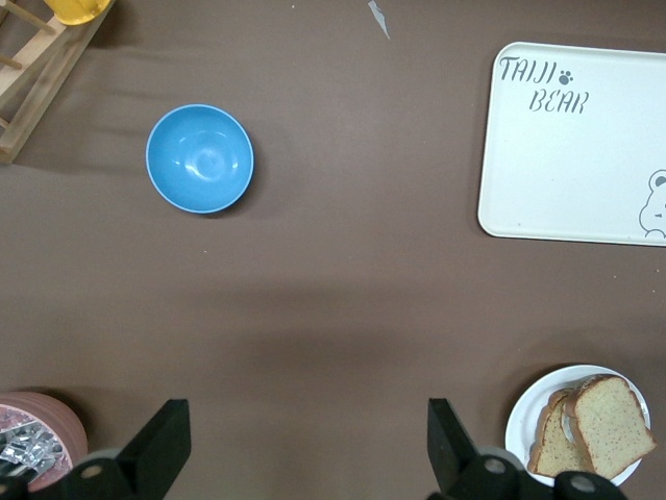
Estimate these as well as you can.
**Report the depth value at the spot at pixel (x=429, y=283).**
59.1 cm

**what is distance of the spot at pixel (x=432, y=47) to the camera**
54.9 cm

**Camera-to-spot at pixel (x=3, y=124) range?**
52.8 cm

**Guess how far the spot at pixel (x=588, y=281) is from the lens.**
59.8 cm

